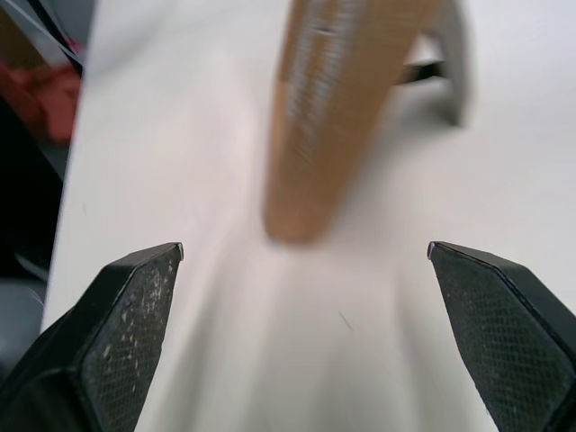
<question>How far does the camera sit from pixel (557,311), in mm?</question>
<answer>62 mm</answer>
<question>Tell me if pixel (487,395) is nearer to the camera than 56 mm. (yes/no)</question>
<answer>no</answer>
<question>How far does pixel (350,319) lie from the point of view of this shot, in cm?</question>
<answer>13.9 cm</answer>
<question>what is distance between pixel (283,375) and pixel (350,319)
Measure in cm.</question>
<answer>3.3 cm</answer>
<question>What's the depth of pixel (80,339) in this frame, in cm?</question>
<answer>5.7 cm</answer>
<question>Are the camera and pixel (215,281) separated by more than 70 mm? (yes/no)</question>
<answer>yes</answer>
